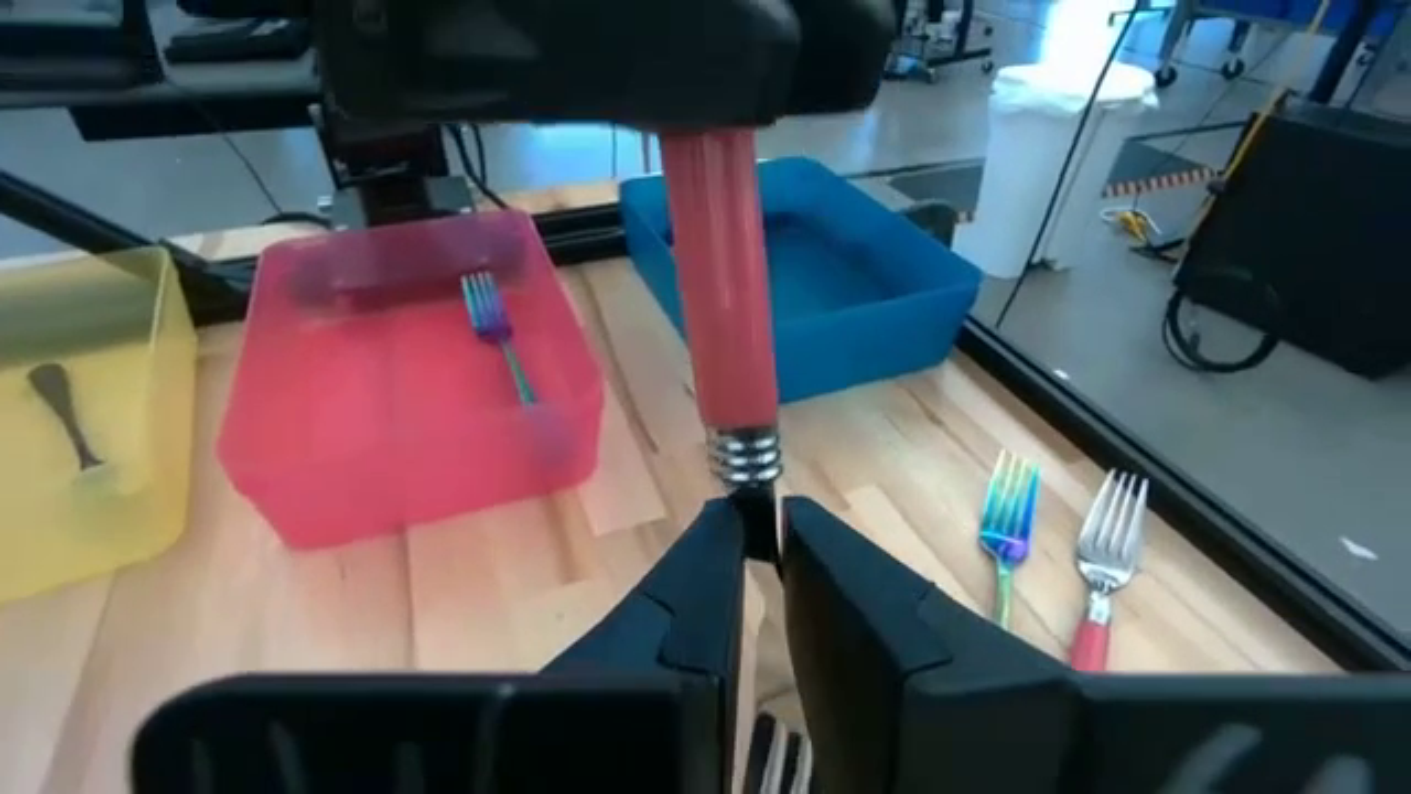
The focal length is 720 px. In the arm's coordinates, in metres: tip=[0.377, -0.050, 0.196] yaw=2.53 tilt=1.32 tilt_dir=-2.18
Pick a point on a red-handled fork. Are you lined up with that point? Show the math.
Red-handled fork: pixel (722, 263)
Where the gripper would land if it went straight down: (769, 522)
Error right in the picture ≈ -0.007 m
Error up in the picture ≈ 0.012 m
Picture right, in the arm's axes = (cos(yaw), sin(yaw)) = (cos(2.53), sin(2.53)) = (-0.819, 0.574)
Picture up, in the arm's axes = (-sin(yaw), cos(yaw)) = (-0.574, -0.819)
Move = error right × picture right + error up × picture up = -0.007 × (-0.819, 0.574) + 0.012 × (-0.574, -0.819) = (-0.001, -0.014) m
New position = tip + move = (0.377, -0.050) + (-0.001, -0.014) = (0.376, -0.064) m
Distance to move = √((-0.001)² + (-0.014)²) = 0.014 m
Lined up (within 0.02 m)? 0.014 < 0.02, so yes
